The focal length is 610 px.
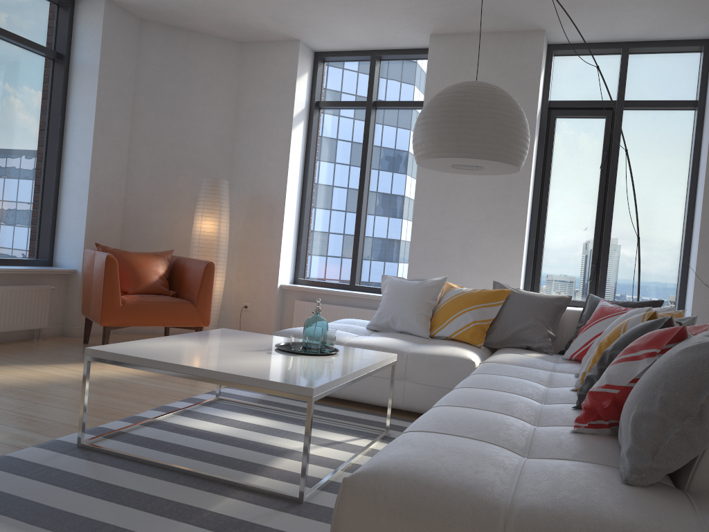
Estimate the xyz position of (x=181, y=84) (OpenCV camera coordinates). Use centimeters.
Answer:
(-169, -177, 600)

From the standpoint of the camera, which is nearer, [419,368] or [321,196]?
[419,368]

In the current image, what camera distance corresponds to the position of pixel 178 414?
330 cm

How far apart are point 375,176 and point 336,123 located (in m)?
0.71

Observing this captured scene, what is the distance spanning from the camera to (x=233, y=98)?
20.4 ft

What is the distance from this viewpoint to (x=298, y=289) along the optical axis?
604 centimetres

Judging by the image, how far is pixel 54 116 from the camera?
5502mm

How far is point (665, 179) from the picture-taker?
5.27 m

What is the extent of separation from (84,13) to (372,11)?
8.49 feet

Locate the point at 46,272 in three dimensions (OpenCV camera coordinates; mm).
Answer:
(-2593, 55, 5162)

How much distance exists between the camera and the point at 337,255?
632 centimetres

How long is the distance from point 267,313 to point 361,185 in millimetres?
1576

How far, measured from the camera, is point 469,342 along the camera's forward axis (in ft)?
13.3

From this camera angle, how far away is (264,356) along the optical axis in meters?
2.85

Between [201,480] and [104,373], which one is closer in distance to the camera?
[201,480]

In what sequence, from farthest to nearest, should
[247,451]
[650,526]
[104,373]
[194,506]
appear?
[104,373]
[247,451]
[194,506]
[650,526]

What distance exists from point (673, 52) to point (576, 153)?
1.13 metres

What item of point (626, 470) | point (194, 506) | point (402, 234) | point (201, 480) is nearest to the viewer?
point (626, 470)

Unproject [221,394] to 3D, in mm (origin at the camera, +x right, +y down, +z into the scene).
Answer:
(-827, 801, 3829)

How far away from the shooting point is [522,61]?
525cm

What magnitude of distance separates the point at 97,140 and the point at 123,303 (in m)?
1.71

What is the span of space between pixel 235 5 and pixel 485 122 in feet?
10.8

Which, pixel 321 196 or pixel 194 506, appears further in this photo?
pixel 321 196
